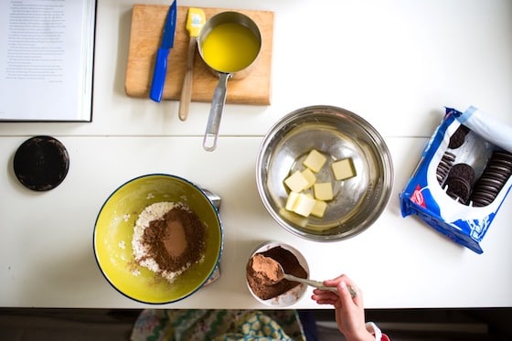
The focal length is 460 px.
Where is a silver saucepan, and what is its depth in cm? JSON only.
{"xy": [227, 59], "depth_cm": 80.7}
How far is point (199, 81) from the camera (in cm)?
82.1
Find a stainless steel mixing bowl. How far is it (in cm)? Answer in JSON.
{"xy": [333, 145], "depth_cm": 83.0}
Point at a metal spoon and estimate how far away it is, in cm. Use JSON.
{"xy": [283, 275], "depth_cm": 76.2}
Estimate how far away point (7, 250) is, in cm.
82.0
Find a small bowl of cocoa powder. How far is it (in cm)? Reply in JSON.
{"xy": [280, 287], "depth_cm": 78.5}
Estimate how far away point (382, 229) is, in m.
0.821
